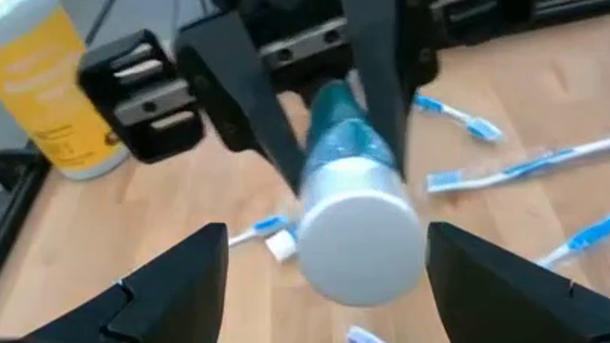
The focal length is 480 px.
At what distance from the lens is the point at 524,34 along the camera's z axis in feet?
1.811

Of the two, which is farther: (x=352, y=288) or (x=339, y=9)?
(x=339, y=9)

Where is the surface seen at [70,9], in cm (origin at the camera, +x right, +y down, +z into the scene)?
(-165.7, -114.2, 325.7)

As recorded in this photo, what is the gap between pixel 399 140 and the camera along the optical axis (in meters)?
0.140

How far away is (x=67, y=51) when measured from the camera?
47.3 centimetres

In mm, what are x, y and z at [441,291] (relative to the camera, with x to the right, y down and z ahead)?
(28, 25, 101)

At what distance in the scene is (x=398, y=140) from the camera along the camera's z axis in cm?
13.8

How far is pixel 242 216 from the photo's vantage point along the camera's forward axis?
1.533 feet

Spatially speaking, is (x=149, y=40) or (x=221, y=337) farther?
(x=221, y=337)

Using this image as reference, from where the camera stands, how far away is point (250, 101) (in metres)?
0.158

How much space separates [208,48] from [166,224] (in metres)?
0.346

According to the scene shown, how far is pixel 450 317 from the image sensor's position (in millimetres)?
97

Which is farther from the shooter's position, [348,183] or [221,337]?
[221,337]

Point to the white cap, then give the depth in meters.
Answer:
(358, 232), 0.084 meters

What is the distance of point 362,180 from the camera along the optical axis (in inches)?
3.45

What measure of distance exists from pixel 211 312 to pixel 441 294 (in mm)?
47

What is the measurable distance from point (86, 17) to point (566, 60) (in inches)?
128.12

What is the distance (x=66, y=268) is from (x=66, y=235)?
46 mm
